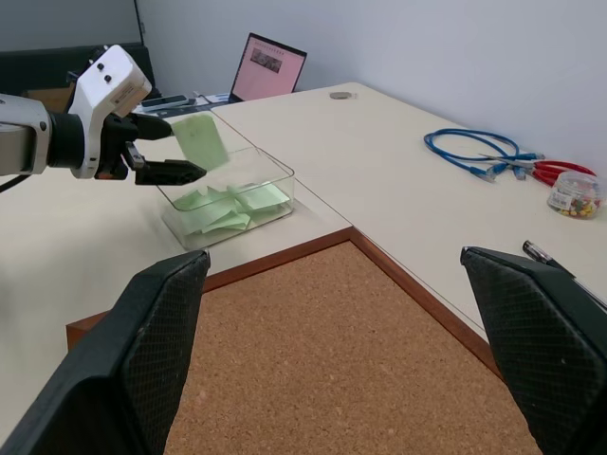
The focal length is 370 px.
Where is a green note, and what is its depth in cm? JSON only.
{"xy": [196, 133], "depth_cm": 43.9}
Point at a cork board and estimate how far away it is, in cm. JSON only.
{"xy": [317, 359], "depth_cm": 28.3}
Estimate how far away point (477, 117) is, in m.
0.735
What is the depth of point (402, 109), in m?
0.817
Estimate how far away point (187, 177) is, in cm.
40.8
